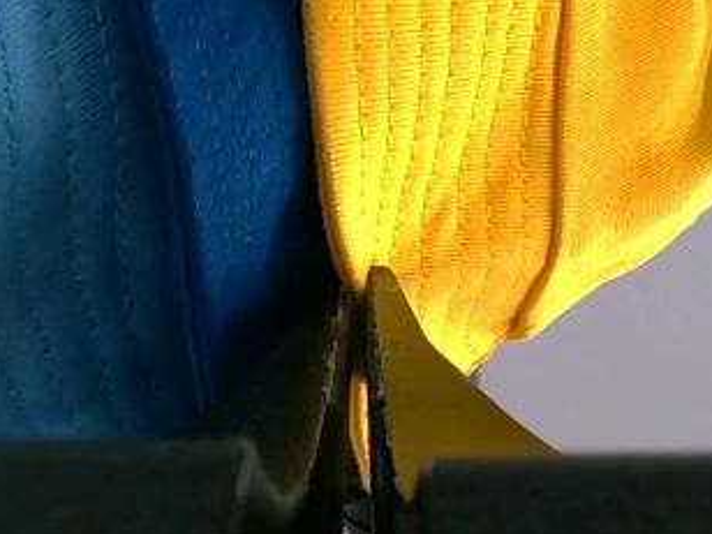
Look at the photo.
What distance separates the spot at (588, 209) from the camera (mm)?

156 millimetres.

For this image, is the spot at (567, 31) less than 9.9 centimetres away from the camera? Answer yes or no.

No.

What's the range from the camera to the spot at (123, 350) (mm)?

126 millimetres.

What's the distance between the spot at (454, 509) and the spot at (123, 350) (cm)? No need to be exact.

10 centimetres.

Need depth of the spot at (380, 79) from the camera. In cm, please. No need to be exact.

13 centimetres.

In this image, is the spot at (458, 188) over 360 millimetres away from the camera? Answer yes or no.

No.

